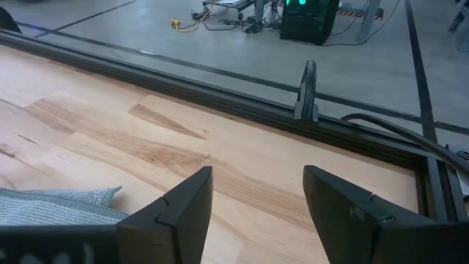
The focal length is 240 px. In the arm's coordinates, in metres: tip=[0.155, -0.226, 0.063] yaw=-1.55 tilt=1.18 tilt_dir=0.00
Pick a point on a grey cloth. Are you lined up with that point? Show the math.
Grey cloth: pixel (30, 208)
Going straight down, the gripper lands at: (246, 247)
Offset right in the picture ≈ -0.156 m
Offset up in the picture ≈ 0.021 m
Picture right, in the arm's axes = (cos(yaw), sin(yaw)) = (cos(-1.55), sin(-1.55)) = (0.021, -1.000)
Picture up, in the arm's axes = (-sin(yaw), cos(yaw)) = (1.000, 0.021)
Move = offset right * picture right + offset up * picture up = -0.156 * (0.021, -1.000) + 0.021 * (1.000, 0.021) = (0.018, 0.156) m
Goal = tip + move = (0.155, -0.226) + (0.018, 0.156) = (0.173, -0.070) m
Length of the move = sqrt(0.018^2 + 0.156^2) = 0.157 m
Lined up (within 0.02 m)? 0.157 >= 0.02, so no
